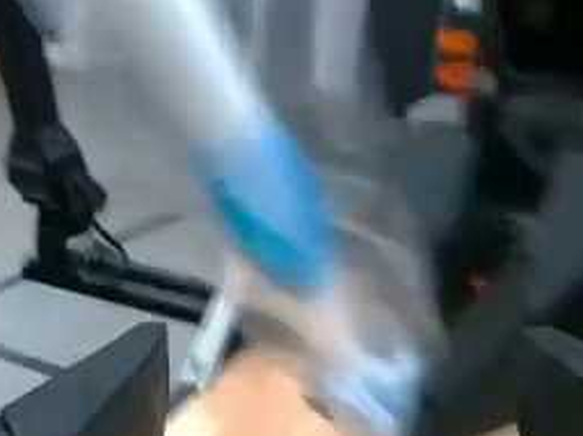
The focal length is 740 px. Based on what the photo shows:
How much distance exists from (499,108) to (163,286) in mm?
650

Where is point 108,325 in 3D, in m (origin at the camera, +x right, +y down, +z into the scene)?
(-0.664, 0.389, 2.646)

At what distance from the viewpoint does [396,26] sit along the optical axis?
3510 mm

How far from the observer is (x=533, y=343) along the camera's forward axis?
100 mm

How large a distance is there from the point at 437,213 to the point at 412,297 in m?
0.036

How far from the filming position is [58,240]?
790 mm

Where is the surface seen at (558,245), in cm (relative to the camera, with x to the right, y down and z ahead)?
(5.3, 0.6, 14.9)

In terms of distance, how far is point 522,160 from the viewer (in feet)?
0.611

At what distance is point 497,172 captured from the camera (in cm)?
18.9

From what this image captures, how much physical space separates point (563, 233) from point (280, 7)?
0.539m

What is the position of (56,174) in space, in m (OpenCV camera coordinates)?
(-0.241, -0.044, 0.748)

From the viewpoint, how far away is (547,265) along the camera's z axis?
0.146 metres

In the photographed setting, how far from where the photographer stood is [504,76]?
0.636 feet

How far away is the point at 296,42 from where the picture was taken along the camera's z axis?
0.658 meters

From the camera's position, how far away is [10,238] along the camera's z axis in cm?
335.7

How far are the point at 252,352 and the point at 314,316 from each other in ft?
1.956
